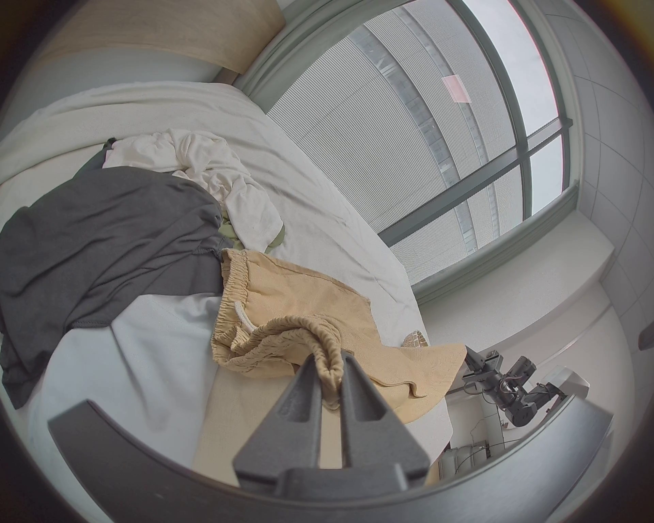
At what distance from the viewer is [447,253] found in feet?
5.207

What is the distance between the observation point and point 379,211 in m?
1.414

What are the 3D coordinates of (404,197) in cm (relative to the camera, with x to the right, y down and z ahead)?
(63.8, -52.4, 132.4)

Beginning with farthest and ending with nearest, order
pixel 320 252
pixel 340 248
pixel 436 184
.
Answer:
pixel 436 184
pixel 340 248
pixel 320 252

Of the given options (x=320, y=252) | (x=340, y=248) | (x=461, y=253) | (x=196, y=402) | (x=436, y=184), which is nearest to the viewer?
(x=196, y=402)

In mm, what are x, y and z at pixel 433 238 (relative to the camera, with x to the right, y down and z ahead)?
(995, -208, 1470)

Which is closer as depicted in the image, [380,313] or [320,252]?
[320,252]

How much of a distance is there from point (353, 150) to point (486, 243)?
65.42 inches

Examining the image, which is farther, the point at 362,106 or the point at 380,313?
the point at 362,106

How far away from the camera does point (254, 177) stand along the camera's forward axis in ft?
1.346

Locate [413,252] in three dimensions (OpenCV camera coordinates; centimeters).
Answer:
(83.2, -8.1, 158.0)

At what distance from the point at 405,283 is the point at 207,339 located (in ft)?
4.517

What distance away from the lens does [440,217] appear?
1.326 meters

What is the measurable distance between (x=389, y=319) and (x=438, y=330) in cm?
161.4

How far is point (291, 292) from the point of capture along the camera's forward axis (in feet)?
0.956

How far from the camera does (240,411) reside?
0.515 feet

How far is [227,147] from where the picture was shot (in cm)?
27.2

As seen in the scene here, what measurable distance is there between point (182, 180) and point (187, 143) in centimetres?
8.8

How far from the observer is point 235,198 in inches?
11.04

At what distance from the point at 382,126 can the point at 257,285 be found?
128.7cm

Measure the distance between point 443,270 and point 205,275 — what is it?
79.52 inches

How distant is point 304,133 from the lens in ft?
3.249

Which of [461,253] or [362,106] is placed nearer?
[362,106]
